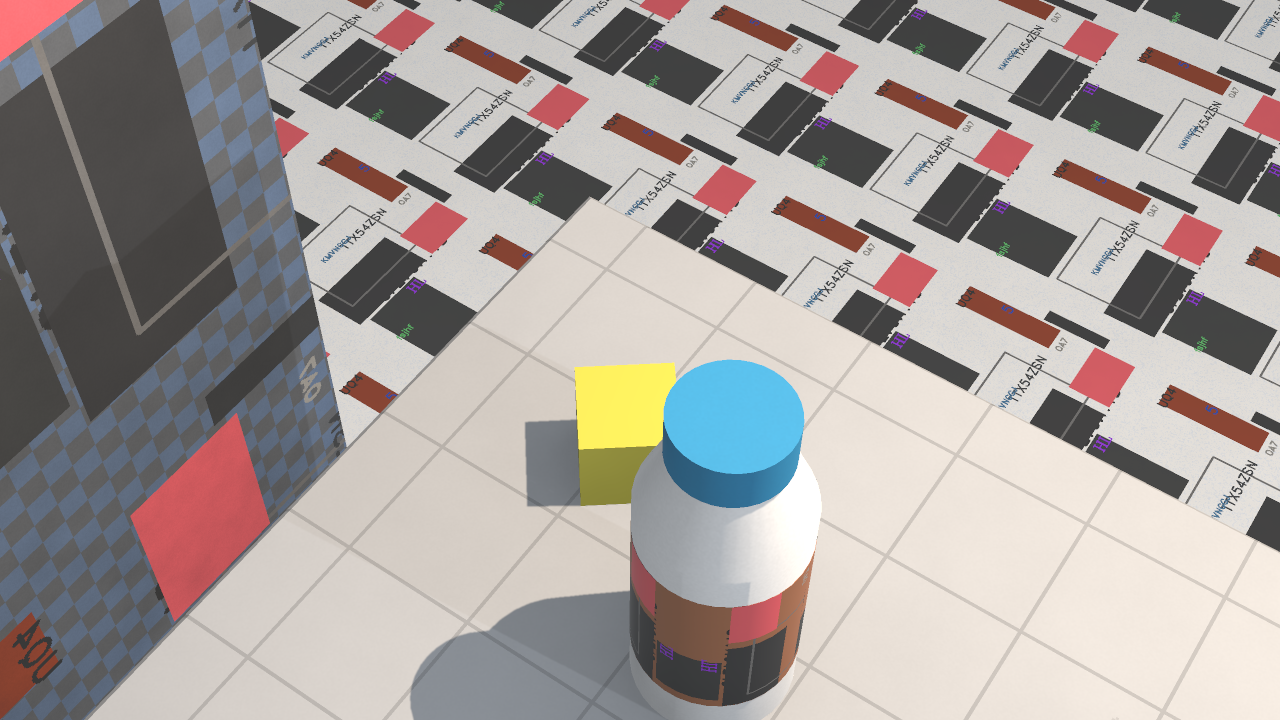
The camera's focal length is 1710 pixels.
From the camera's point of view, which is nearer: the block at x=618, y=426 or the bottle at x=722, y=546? Closer: the bottle
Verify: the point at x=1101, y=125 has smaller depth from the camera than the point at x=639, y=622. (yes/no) No
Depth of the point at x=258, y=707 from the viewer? It's 439 millimetres away.
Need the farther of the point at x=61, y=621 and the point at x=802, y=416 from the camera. The point at x=61, y=621 is the farther one.
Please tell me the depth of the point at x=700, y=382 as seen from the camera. Its depth is about 369 millimetres.
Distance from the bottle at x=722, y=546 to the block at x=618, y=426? Estimated: 94 millimetres.
